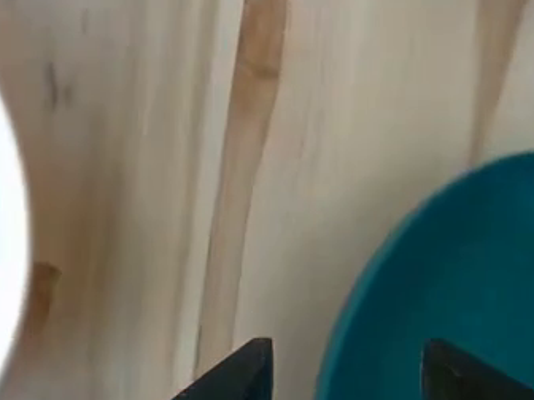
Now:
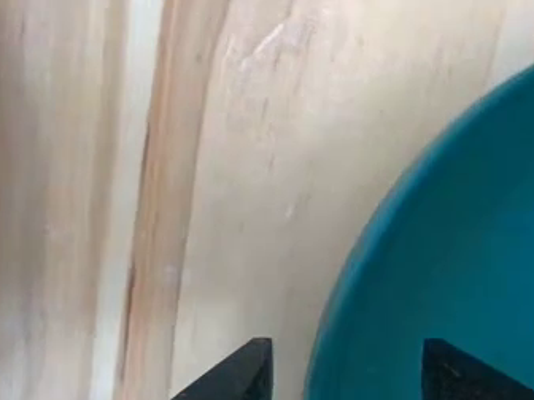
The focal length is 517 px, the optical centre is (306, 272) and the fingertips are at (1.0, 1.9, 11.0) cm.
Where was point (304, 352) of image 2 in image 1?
[312, 380]
